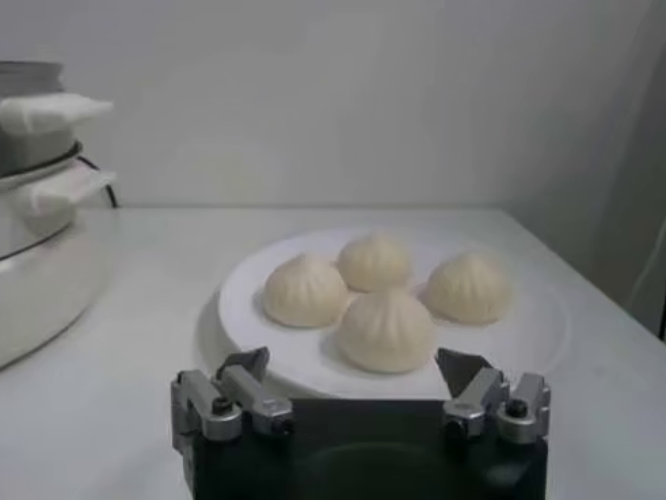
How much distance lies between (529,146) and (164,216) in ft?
1.899

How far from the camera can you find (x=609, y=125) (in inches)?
26.81

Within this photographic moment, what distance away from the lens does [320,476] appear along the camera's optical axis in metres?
0.125

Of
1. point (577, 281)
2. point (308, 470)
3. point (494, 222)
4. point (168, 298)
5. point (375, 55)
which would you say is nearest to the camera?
point (308, 470)

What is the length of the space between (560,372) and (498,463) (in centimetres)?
28.5

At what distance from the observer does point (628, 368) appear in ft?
1.262

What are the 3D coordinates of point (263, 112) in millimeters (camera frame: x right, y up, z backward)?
(-103, 204, -659)

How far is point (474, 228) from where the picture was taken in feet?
2.222

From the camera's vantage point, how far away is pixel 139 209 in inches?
28.03

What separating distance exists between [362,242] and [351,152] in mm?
259

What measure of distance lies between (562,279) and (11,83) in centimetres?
57.5

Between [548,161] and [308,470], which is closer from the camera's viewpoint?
[308,470]

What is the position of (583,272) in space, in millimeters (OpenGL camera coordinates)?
(445, -40, -784)

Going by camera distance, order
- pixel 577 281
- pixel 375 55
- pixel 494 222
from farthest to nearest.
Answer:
1. pixel 494 222
2. pixel 375 55
3. pixel 577 281

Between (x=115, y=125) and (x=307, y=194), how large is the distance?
305mm

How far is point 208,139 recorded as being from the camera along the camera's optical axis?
2.209 feet

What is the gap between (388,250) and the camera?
1.501 ft

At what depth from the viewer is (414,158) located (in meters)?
0.692

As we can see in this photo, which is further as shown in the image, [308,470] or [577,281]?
[577,281]

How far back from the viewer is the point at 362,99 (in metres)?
0.654

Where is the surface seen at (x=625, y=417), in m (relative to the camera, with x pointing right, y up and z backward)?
(0.220, -0.125, -0.329)

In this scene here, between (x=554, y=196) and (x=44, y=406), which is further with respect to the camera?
(x=554, y=196)

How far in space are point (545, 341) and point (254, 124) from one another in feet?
1.621
